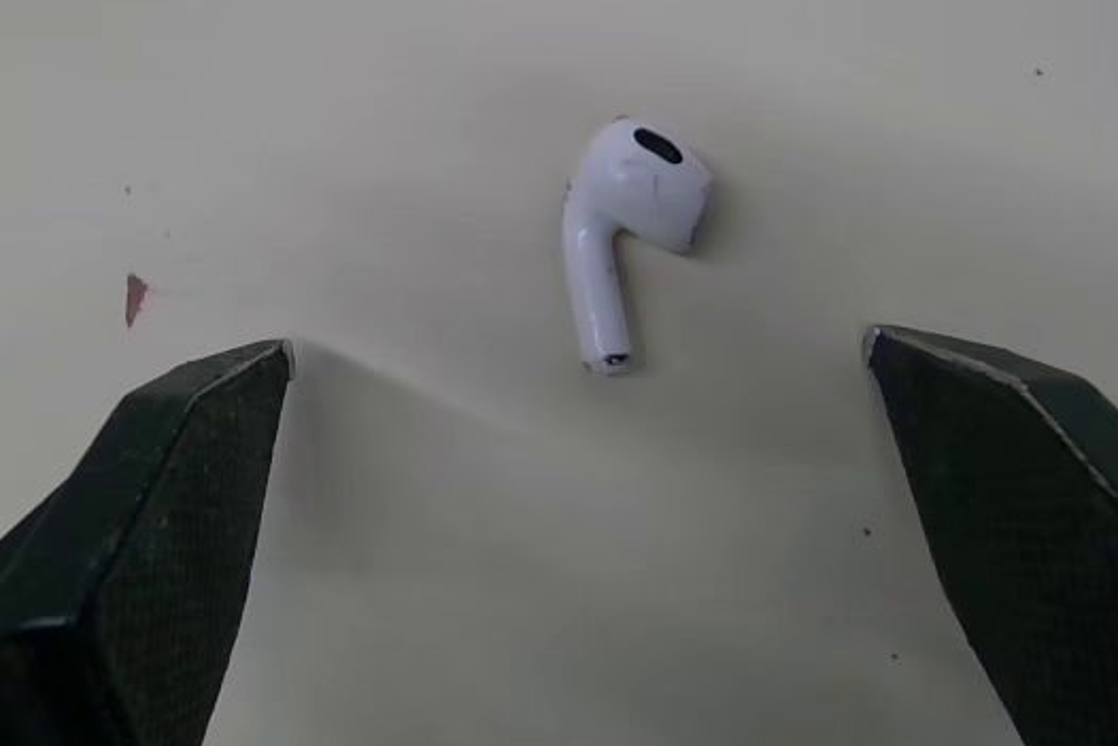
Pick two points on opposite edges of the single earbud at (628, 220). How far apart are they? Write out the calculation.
Actual size ≈ 2.6 cm
Opposite edges: (576, 332), (667, 137)
Size in pixels = sqrt((667 - 576)^2 + (332 - 137)^2) = 215 px
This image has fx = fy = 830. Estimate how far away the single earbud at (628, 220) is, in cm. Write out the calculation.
Depth = focal length * actual size / size in pixels = 830 * 2.6 / 215 = 10.0 cm
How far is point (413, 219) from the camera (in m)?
0.11
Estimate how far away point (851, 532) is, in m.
0.10
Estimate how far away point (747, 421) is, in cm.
10.1
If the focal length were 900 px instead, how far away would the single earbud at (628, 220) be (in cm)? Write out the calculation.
Depth = focal length * actual size / size in pixels = 900 * 2.6 / 215 = 10.9 cm
